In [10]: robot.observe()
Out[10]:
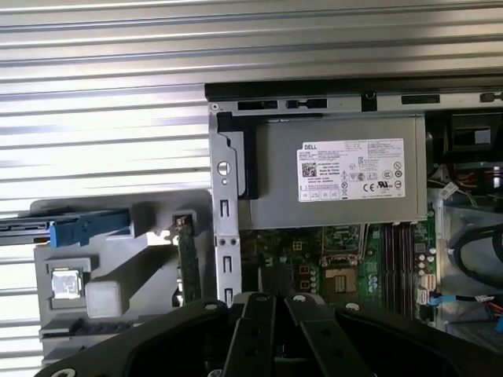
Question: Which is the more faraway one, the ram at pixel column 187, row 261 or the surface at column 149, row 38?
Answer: surface at column 149, row 38

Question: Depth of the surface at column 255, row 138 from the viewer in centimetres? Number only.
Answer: 21

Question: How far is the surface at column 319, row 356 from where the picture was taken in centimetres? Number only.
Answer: 8

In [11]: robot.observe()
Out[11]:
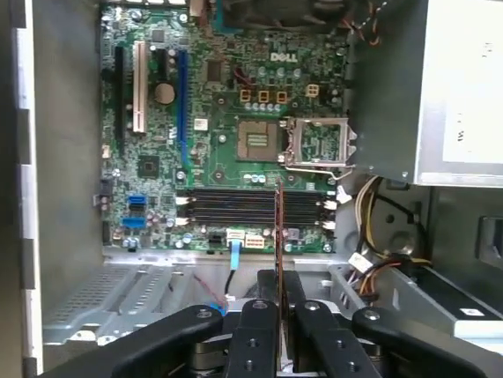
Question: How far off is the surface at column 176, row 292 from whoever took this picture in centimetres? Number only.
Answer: 32

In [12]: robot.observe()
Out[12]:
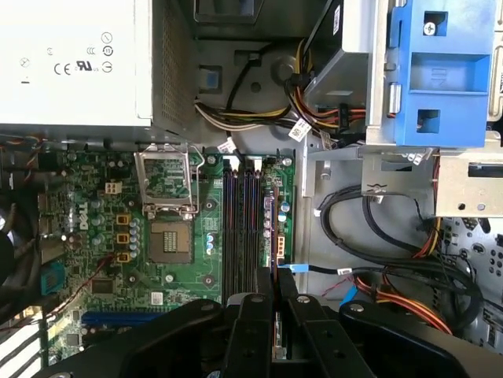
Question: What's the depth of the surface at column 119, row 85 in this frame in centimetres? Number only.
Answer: 15

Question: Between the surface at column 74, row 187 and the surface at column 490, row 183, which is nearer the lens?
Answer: surface at column 490, row 183

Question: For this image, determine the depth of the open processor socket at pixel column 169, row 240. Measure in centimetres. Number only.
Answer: 30

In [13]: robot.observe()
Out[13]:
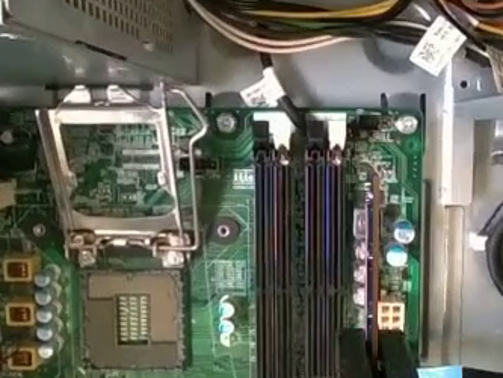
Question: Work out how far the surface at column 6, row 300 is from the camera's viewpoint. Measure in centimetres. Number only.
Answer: 26

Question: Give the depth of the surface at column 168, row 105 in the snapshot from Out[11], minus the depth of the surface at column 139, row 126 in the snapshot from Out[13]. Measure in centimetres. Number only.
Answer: 11

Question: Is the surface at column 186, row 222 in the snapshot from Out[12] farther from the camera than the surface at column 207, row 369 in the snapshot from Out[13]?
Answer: yes

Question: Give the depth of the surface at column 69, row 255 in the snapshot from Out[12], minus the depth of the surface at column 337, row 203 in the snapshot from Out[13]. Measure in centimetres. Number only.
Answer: 7

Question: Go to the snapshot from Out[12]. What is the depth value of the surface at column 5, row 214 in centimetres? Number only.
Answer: 22

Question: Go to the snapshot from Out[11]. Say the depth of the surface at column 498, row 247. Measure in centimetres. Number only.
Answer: 23

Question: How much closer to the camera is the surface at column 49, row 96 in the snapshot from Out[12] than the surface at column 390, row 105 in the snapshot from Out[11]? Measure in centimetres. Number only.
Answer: 11

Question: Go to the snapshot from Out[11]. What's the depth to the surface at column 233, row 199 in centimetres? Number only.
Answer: 36

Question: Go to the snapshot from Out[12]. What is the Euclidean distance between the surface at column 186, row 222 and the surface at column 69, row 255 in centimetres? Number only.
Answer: 12

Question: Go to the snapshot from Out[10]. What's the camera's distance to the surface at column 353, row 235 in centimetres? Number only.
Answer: 37

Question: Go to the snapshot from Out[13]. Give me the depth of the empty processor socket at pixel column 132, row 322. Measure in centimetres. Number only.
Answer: 25

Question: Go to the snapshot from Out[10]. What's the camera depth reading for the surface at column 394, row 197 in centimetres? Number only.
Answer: 22

